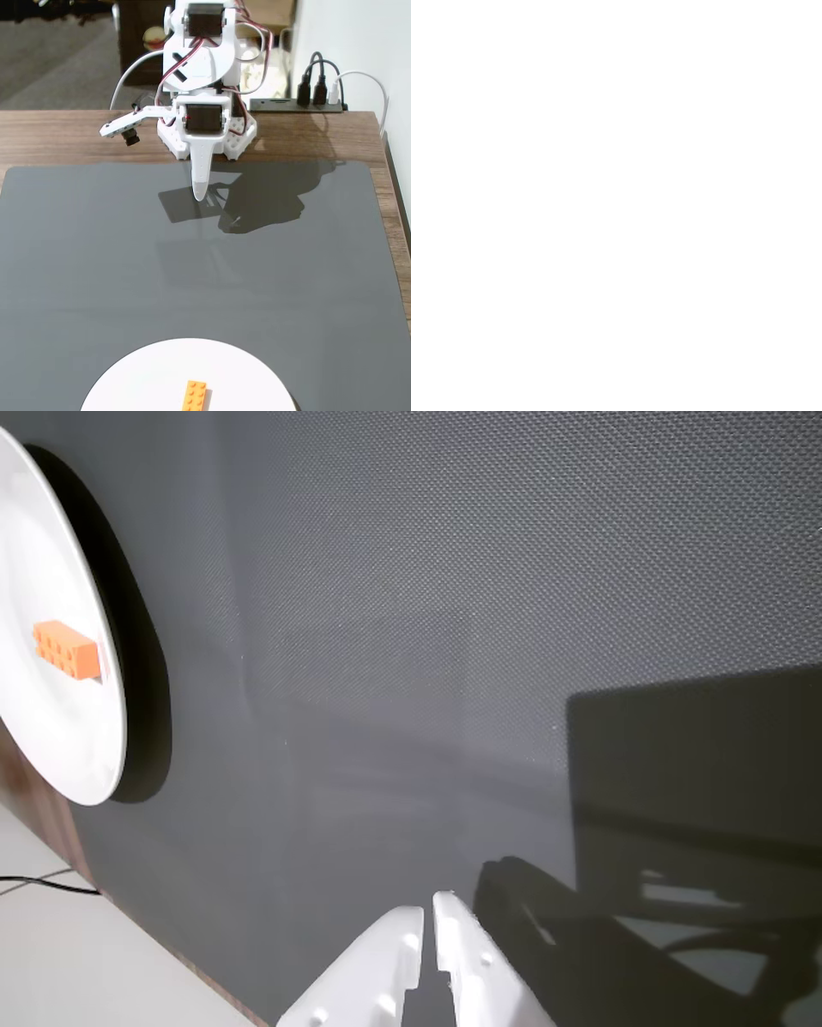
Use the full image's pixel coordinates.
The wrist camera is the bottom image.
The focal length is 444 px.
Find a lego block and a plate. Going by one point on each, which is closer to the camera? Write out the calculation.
Lego block: at (67, 650), depth ≈ 20.9 cm
Plate: at (51, 743), depth ≈ 28.3 cm
Compare the depths: 20.9 < 28.3
Answer: lego block
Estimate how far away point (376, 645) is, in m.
0.121
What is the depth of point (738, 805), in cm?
8.5
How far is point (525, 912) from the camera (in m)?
0.121
